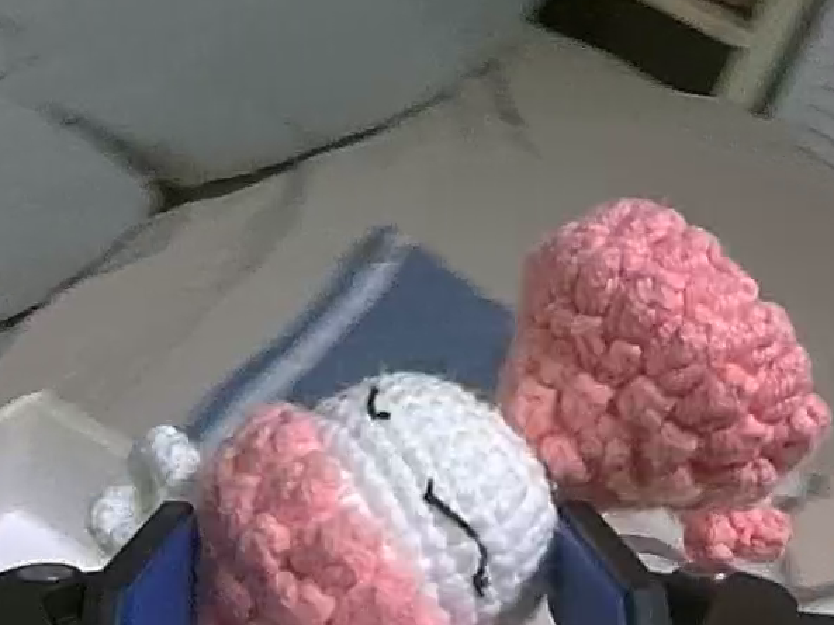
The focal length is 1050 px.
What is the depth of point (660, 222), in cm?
16.1
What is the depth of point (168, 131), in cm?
48.3
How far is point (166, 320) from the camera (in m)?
0.467
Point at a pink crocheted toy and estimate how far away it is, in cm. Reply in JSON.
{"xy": [657, 382], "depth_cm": 15.1}
